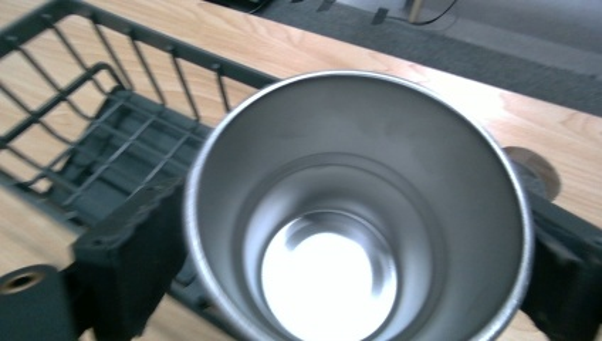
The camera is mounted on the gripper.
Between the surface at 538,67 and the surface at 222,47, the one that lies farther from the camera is the surface at 538,67.
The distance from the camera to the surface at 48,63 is 286 mm.
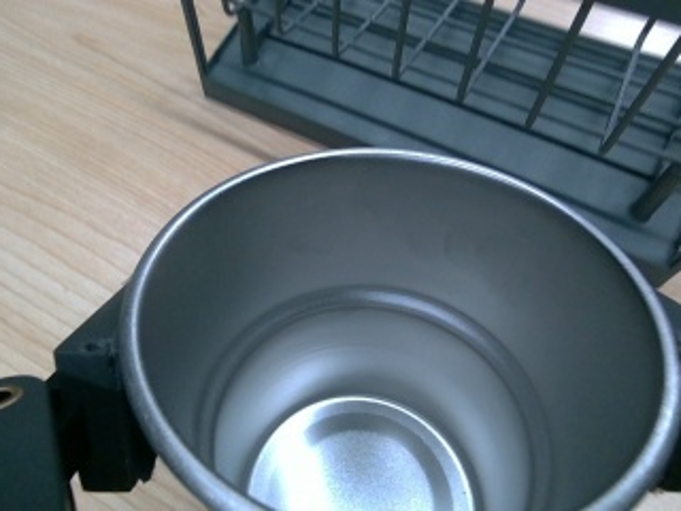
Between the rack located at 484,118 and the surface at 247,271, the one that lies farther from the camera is the rack located at 484,118.
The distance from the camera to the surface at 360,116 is 210 mm.
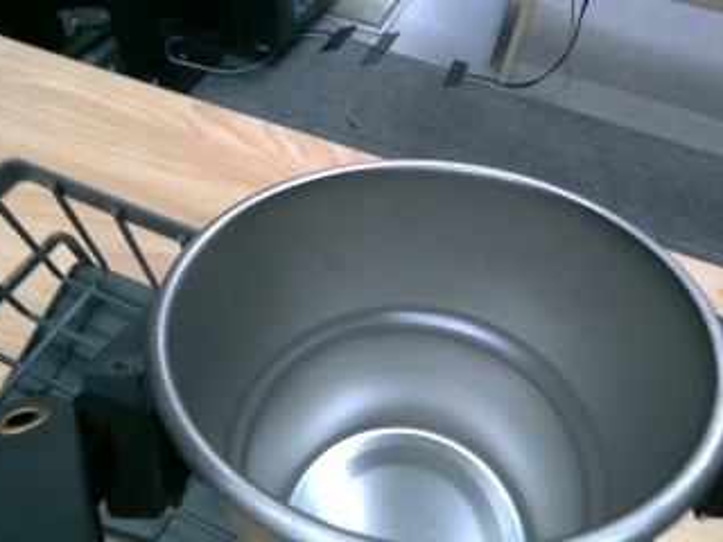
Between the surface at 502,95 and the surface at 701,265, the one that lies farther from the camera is the surface at 502,95.
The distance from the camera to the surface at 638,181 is 1278 mm.
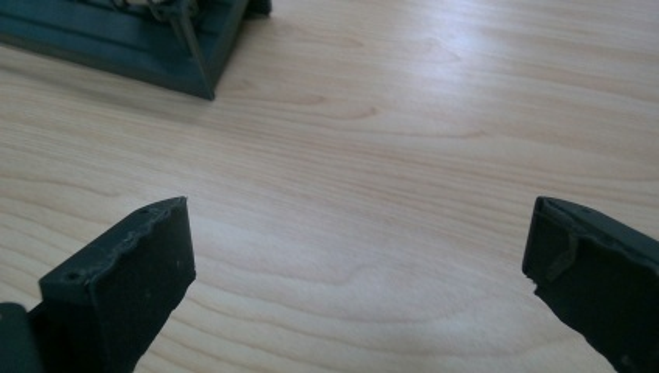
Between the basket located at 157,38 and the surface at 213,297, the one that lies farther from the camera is the basket located at 157,38.
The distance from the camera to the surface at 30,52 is 236 mm.
